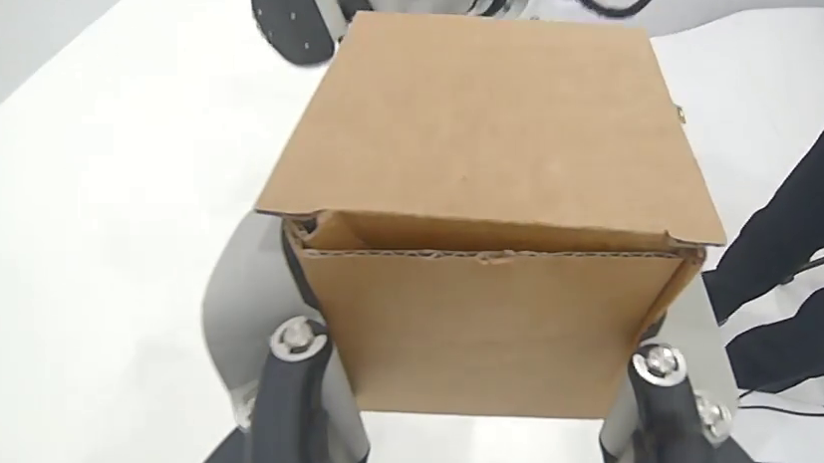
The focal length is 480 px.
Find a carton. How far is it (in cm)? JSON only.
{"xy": [498, 137], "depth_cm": 10.2}
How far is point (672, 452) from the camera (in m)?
0.076
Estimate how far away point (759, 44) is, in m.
2.787
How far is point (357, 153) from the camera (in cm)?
9.6
